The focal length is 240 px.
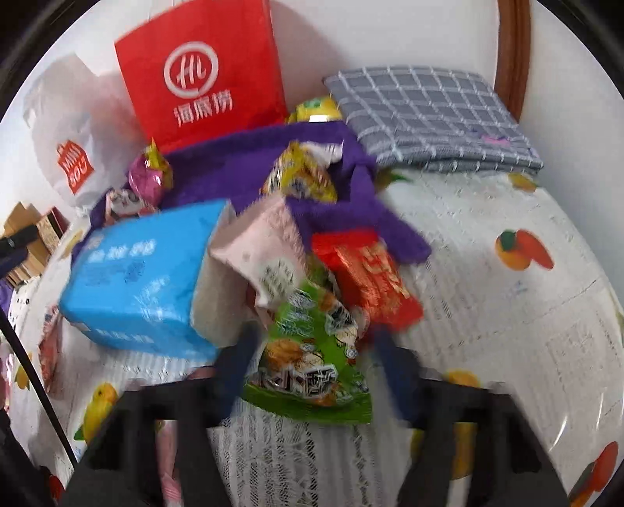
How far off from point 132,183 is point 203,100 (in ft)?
0.492

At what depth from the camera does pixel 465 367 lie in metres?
0.114

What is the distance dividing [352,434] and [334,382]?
3.6 cm

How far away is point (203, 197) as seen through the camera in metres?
0.250

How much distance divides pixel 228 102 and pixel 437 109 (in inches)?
12.24

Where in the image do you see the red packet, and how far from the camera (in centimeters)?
(366, 277), 12.5 centimeters

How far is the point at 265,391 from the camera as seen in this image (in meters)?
0.100

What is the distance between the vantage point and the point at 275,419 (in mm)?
109

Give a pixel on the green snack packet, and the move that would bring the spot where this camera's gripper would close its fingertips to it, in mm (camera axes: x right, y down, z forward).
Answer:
[307, 351], offset (-5, 1, -28)

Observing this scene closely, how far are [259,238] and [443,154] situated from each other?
22.7 cm

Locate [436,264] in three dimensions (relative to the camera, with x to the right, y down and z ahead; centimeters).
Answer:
(8.9, -0.1, 16.4)

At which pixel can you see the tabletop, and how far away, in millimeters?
(487,296), 141 millimeters

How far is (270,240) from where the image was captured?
127 mm

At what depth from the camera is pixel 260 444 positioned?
10.0 centimetres

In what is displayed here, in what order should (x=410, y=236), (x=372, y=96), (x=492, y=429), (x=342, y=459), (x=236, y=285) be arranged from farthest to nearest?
1. (x=372, y=96)
2. (x=410, y=236)
3. (x=236, y=285)
4. (x=342, y=459)
5. (x=492, y=429)

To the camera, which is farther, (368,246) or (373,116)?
(373,116)

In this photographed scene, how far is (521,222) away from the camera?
0.185 meters

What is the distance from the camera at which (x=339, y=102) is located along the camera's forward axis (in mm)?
278

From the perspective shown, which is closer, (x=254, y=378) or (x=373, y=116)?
(x=254, y=378)

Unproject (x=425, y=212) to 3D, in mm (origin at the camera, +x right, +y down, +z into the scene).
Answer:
(99, -49, 202)
